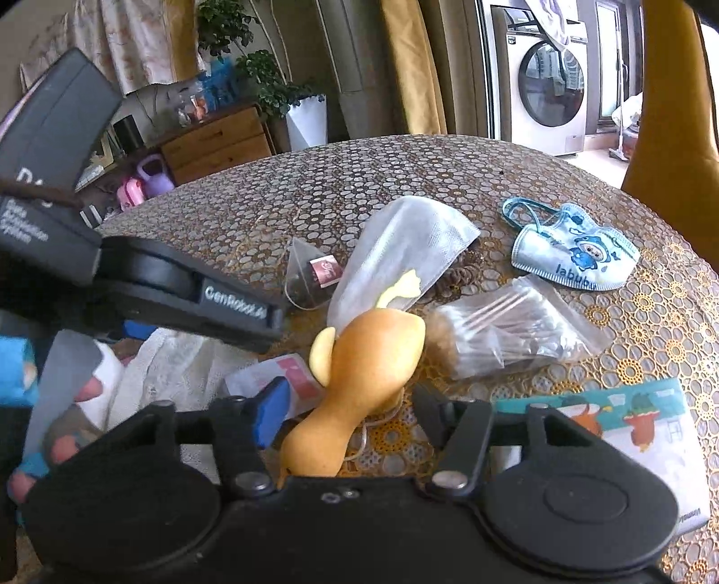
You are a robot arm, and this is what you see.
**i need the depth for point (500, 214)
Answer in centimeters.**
27.6

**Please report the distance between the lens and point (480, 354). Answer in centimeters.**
15.4

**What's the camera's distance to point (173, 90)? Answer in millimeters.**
1343

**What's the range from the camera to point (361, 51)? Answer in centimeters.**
117.7

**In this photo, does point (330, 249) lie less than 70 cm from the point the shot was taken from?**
Yep

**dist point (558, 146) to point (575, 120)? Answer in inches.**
8.3

